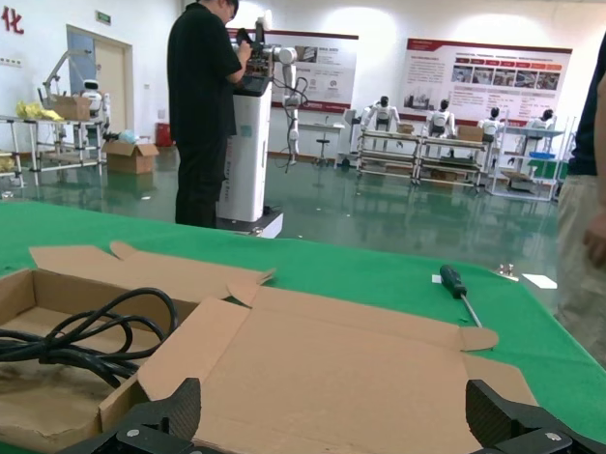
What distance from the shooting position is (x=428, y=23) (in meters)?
6.083

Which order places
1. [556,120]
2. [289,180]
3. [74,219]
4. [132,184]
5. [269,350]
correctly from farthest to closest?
1. [556,120]
2. [289,180]
3. [132,184]
4. [74,219]
5. [269,350]

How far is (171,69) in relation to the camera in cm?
210.7

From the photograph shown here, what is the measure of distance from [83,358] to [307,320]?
0.217 metres

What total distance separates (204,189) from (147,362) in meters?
2.094

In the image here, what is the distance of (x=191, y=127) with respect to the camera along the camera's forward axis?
7.099ft

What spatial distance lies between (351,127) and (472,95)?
80.35 inches

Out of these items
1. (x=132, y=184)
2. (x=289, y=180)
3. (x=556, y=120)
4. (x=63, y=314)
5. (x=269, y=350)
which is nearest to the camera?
(x=269, y=350)

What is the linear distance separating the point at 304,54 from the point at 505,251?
4696 millimetres

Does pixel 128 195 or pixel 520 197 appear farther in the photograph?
pixel 520 197

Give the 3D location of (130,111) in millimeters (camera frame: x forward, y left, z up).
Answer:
(6420, 2920, 1961)

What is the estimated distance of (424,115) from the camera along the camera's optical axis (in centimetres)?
636.9

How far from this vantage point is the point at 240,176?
2545mm

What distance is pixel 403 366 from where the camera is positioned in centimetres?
36.5

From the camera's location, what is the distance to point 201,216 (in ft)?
7.770

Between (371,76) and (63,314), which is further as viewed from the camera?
(371,76)

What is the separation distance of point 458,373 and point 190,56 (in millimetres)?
2121

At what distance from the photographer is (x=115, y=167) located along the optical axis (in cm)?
519.5

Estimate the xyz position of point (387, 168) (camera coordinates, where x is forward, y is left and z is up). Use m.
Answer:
(6.284, -1.392, 0.968)

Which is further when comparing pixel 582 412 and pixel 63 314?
pixel 63 314

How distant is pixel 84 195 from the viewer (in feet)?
12.690

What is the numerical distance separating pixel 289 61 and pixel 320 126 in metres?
4.005

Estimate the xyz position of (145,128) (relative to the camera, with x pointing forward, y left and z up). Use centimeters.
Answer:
(665.7, 277.0, 172.5)
